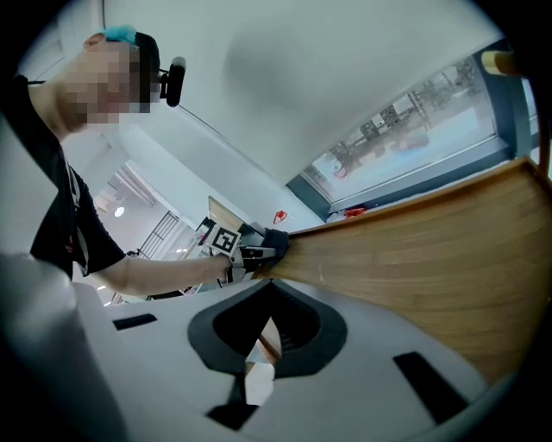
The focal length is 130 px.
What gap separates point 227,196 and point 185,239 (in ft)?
23.596

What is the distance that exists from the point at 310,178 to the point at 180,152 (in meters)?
0.679

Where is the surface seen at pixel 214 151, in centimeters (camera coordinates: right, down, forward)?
(-27.7, -30.0, 53.8)

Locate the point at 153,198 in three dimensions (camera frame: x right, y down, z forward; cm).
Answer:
(-621.7, -89.9, 530.9)

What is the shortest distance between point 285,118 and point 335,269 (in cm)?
43.4

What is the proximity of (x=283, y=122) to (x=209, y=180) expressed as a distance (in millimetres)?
366

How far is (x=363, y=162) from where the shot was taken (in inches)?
21.82

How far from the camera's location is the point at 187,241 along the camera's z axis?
6.061 meters

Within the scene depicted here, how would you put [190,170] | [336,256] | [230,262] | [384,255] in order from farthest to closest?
[190,170]
[230,262]
[336,256]
[384,255]

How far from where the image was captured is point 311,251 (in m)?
0.303

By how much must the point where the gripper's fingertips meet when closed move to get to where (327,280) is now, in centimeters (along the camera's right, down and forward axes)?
(10.3, 6.3, 10.5)

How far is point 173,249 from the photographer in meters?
5.681

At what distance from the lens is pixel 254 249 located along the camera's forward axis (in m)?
0.352

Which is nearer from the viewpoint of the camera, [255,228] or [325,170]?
[255,228]

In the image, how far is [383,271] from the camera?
142mm

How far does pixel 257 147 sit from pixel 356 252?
0.512 meters

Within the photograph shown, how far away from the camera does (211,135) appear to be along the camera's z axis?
54.4cm

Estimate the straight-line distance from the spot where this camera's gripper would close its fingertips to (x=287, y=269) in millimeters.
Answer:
244

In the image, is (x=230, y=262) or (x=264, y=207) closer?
(x=230, y=262)

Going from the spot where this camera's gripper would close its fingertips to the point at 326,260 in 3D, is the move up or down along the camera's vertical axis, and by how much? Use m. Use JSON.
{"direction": "down", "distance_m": 0.037}

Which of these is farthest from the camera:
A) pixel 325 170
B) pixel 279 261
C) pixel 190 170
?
pixel 325 170

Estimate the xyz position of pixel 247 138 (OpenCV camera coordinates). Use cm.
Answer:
(-10.9, -32.4, 49.2)

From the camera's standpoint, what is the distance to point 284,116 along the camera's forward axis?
1.146 ft

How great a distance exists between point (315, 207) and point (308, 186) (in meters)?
0.122

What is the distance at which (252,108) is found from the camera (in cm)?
37.0

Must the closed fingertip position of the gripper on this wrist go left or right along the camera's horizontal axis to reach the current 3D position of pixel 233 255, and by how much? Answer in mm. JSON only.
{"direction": "left", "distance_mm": 96}

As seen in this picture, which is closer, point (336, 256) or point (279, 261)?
point (336, 256)
